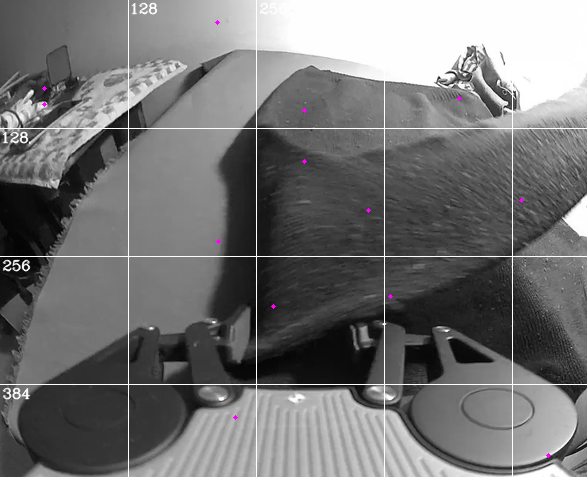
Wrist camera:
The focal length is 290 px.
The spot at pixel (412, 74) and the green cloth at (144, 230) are seventy-three centimetres apart.
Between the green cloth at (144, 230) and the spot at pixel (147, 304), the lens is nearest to the spot at pixel (147, 304).
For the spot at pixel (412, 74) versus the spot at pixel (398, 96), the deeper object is the spot at pixel (412, 74).
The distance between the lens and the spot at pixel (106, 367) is six centimetres.
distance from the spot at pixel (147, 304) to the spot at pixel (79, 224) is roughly twelve centimetres
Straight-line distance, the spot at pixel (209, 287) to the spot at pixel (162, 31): seventy-three centimetres.
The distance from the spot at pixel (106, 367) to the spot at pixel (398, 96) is fifty-four centimetres.
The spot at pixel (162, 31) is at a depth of fifty-four centimetres.
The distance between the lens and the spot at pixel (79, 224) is twenty-one centimetres.
